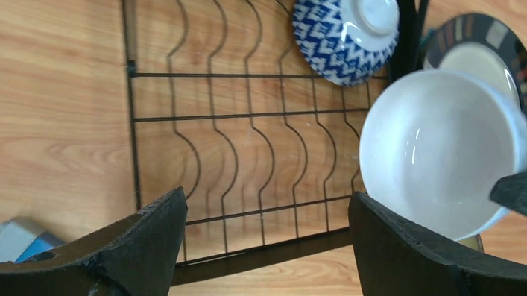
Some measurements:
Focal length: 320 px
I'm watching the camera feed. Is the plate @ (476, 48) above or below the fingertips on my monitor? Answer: In the image, the plate @ (476, 48) is above the fingertips.
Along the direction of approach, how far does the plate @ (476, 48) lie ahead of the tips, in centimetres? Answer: 27.8 centimetres in the pointing direction.
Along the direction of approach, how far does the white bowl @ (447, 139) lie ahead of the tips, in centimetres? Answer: 6.5 centimetres in the pointing direction.
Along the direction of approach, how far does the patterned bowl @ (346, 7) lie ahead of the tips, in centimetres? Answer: 20.8 centimetres in the pointing direction.
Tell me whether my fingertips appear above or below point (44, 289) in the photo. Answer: In the photo, the fingertips are above point (44, 289).
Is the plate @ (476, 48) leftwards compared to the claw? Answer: no
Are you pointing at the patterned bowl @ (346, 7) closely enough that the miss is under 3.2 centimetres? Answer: no
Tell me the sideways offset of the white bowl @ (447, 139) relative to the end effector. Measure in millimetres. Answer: Estimate: 120 millimetres right.
